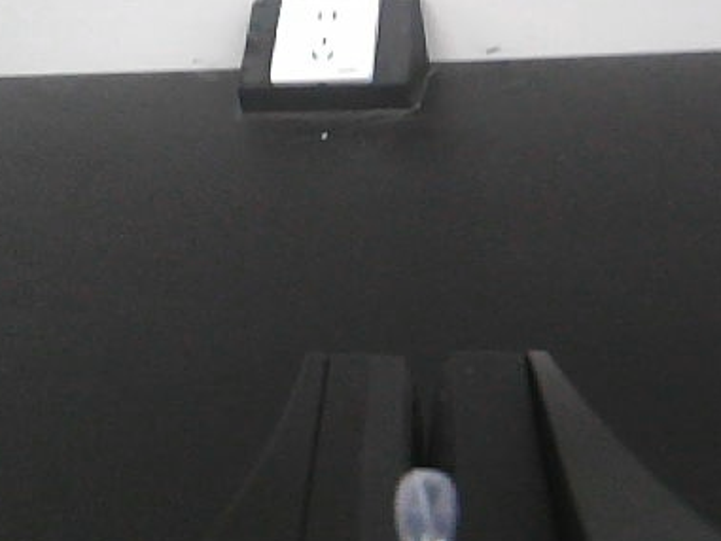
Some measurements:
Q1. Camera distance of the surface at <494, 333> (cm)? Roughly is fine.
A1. 50 centimeters

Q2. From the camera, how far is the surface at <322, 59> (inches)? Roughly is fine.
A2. 29 inches

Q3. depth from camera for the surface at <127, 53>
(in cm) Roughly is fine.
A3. 84 centimeters

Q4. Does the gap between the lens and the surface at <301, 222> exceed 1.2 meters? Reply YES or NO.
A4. NO

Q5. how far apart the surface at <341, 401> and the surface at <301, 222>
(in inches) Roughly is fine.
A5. 20 inches

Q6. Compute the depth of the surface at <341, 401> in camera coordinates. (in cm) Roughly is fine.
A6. 11 centimeters

